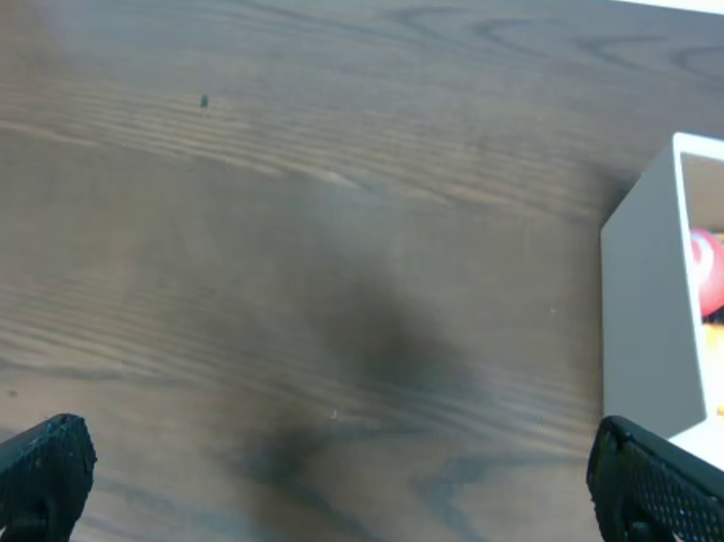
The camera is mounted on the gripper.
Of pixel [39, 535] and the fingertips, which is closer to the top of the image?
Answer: the fingertips
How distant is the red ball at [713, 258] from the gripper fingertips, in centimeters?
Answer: approximately 31.4 cm
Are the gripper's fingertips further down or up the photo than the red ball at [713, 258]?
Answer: down
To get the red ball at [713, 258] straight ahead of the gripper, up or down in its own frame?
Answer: down
